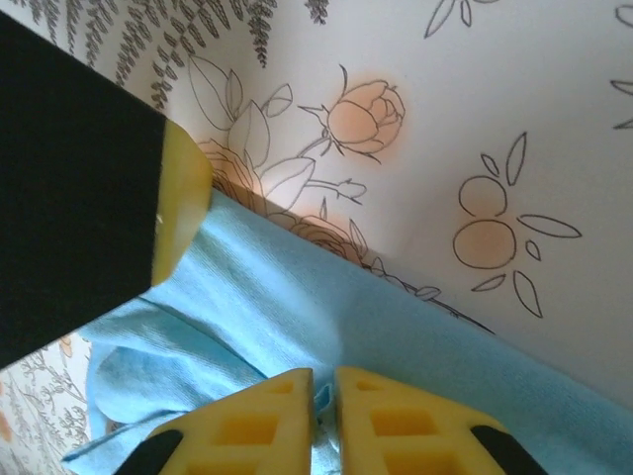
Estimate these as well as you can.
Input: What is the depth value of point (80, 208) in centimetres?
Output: 6.6
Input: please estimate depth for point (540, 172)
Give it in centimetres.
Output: 7.3
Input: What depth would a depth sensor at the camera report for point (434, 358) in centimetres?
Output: 8.7
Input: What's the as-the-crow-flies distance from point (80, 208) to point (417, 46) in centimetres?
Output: 7.2
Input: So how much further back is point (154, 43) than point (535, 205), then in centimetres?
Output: 4.6
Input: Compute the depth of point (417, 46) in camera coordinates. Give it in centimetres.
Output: 8.0
